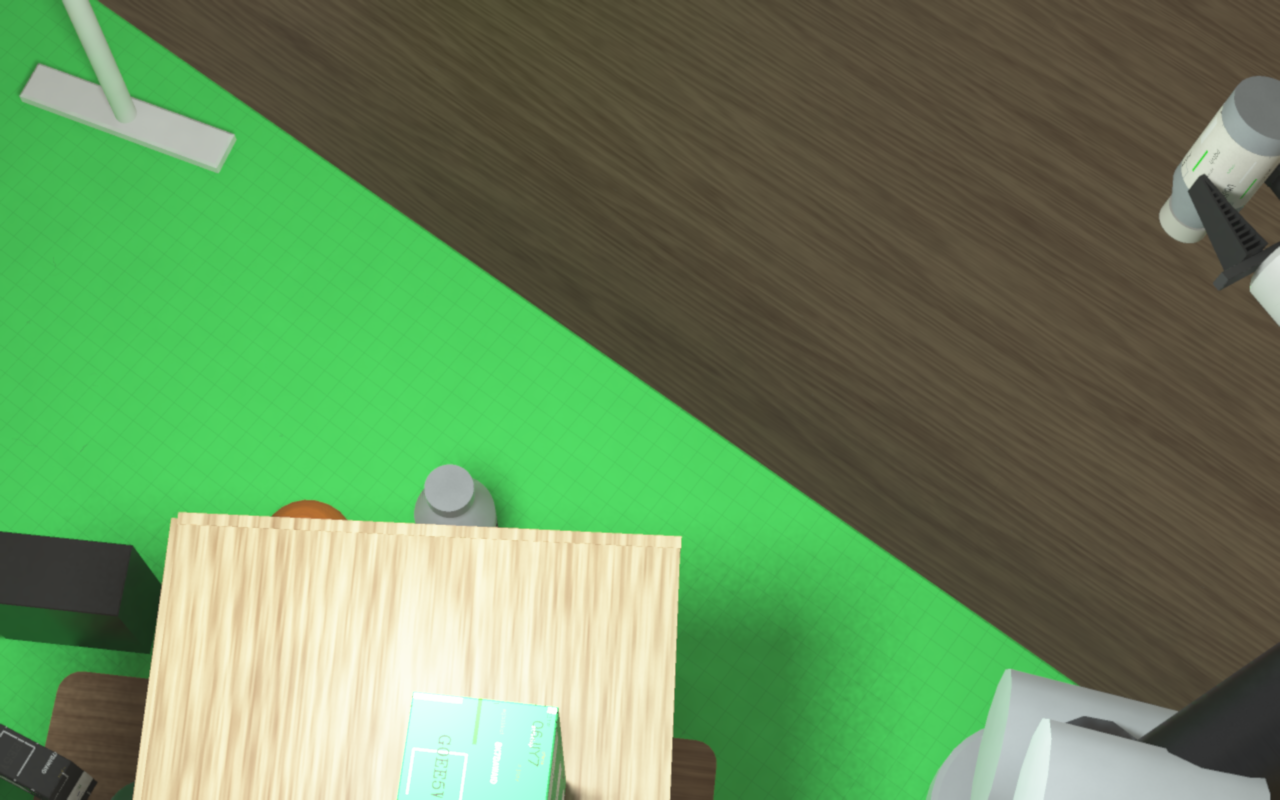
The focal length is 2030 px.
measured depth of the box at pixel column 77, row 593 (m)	1.27
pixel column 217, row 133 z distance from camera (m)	1.48
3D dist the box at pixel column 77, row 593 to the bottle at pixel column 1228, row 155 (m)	0.74
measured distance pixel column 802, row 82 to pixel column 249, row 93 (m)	0.64
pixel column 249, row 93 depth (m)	2.36
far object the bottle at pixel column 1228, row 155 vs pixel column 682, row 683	pixel column 682, row 683
